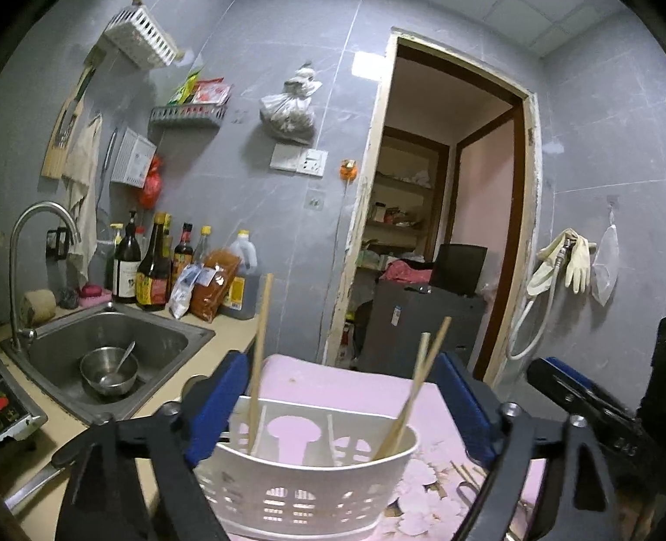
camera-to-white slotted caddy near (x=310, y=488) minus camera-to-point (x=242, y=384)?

3 centimetres.

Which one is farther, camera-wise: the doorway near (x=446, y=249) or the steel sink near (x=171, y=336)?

The doorway.

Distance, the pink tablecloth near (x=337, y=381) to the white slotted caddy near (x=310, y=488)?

35 centimetres.

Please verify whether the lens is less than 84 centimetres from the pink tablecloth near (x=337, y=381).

Yep.

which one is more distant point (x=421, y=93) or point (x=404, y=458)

Point (x=421, y=93).

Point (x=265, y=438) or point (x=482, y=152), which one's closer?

Point (x=265, y=438).

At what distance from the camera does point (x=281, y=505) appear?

13 centimetres.

